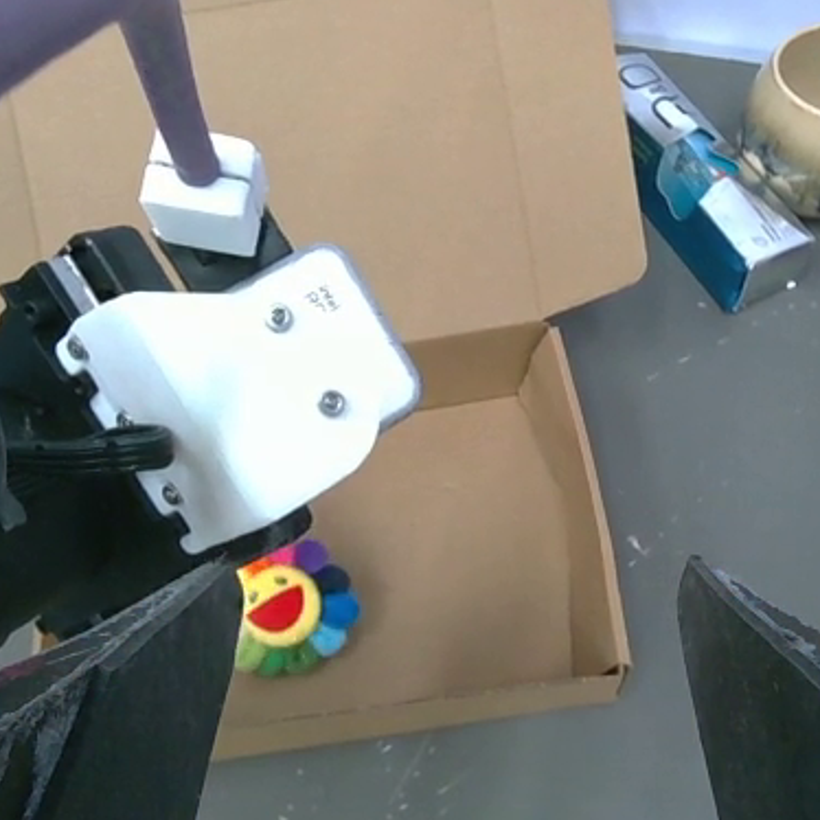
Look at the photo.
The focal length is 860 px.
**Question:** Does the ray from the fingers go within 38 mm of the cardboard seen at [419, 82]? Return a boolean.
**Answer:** false

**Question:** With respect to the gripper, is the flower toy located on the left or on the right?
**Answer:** left

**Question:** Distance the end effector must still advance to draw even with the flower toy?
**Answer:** 138 mm

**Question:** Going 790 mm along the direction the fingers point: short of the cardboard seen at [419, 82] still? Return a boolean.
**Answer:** false

